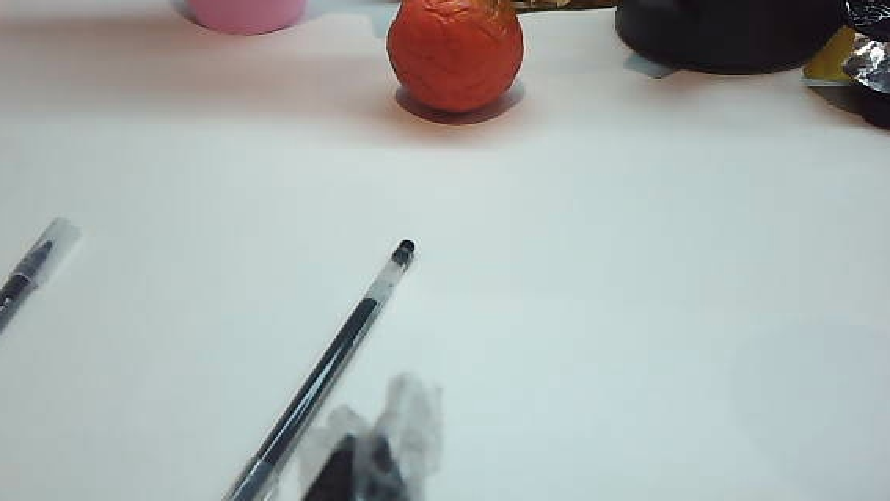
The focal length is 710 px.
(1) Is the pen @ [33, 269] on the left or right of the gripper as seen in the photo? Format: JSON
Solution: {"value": "left"}
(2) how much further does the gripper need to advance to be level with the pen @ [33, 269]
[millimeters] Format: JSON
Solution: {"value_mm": 176}
